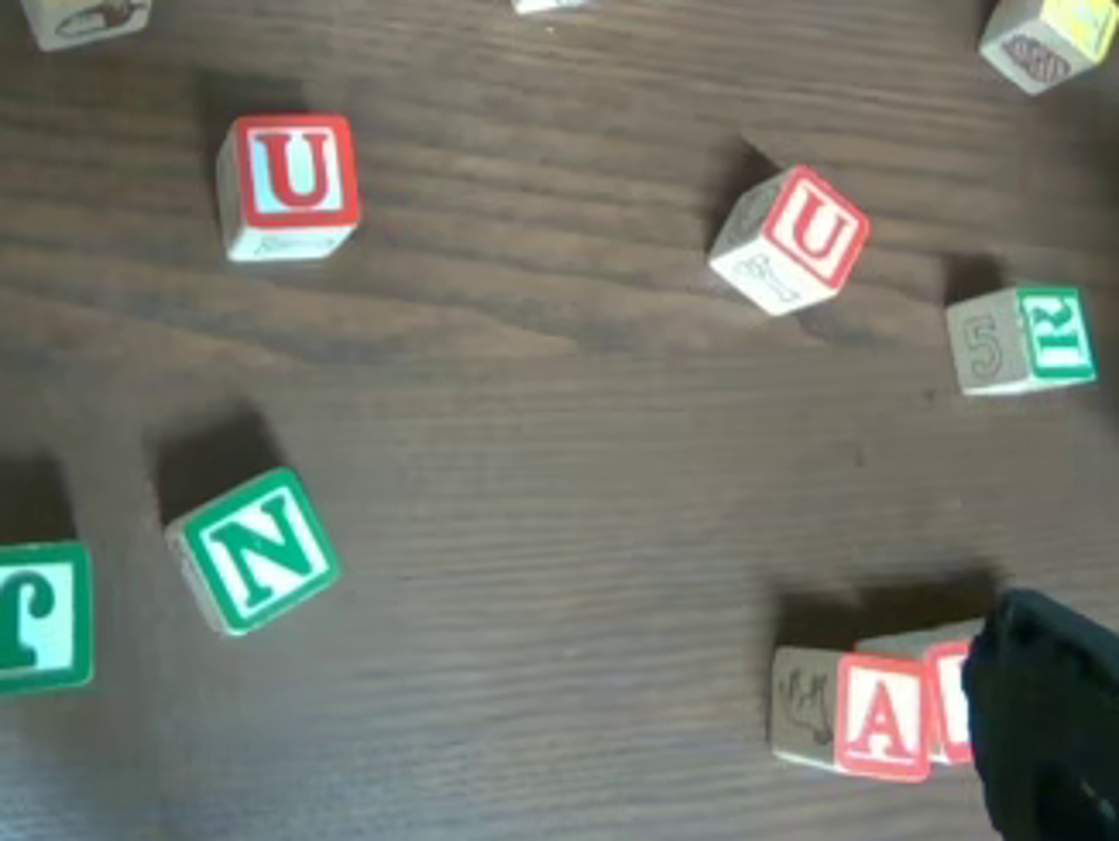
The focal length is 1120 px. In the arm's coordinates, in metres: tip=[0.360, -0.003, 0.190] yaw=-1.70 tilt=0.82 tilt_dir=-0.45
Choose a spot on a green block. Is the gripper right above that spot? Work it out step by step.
Green block: at (255, 550)
Going straight down, the gripper lands at: (148, 632)
Error right in the picture ≈ 0.020 m
Error up in the picture ≈ 0.019 m
Picture right, in the arm's axes = (cos(yaw), sin(yaw)) = (cos(-1.70), sin(-1.70)) = (-0.129, -0.992)
Picture up, in the arm's axes = (-sin(yaw), cos(yaw)) = (0.992, -0.129)
Move = error right · picture right + error up · picture up = 0.020 · (-0.129, -0.992) + 0.019 · (0.992, -0.129) = (0.016, -0.022) m
New position = tip + move = (0.360, -0.003) + (0.016, -0.022) = (0.376, -0.025) m
Distance to move = √(0.016² + (-0.022)²) = 0.027 m
Lined up (within 0.02 m)? 0.027 ≥ 0.02, so no
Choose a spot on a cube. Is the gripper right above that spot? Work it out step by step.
Cube: at (18, 588)
Going straight down, the gripper lands at: (148, 632)
Error right in the picture ≈ -0.031 m
Error up in the picture ≈ 0.009 m
Picture right, in the arm's axes = (cos(yaw), sin(yaw)) = (cos(-1.70), sin(-1.70)) = (-0.129, -0.992)
Picture up, in the arm's axes = (-sin(yaw), cos(yaw)) = (0.992, -0.129)
Move = error right · picture right + error up · picture up = -0.031 · (-0.129, -0.992) + 0.009 · (0.992, -0.129) = (0.013, 0.030) m
New position = tip + move = (0.360, -0.003) + (0.013, 0.030) = (0.373, 0.027) m
Distance to move = √(0.013² + 0.030²) = 0.033 m
Lined up (within 0.02 m)? 0.033 ≥ 0.02, so no
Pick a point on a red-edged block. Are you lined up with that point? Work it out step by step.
Red-edged block: at (880, 753)
Going straight down, the gripper lands at: (148, 632)
Error right in the picture ≈ 0.190 m
Error up in the picture ≈ -0.029 m
Picture right, in the arm's axes = (cos(yaw), sin(yaw)) = (cos(-1.70), sin(-1.70)) = (-0.129, -0.992)
Picture up, in the arm's axes = (-sin(yaw), cos(yaw)) = (0.992, -0.129)
Move = error right · picture right + error up · picture up = 0.190 · (-0.129, -0.992) + (-0.029) · (0.992, -0.129) = (-0.053, -0.185) m
New position = tip + move = (0.360, -0.003) + (-0.053, -0.185) = (0.307, -0.188) m
Distance to move = √((-0.053)² + (-0.185)²) = 0.192 m
Lined up (within 0.02 m)? 0.192 ≥ 0.02, so no
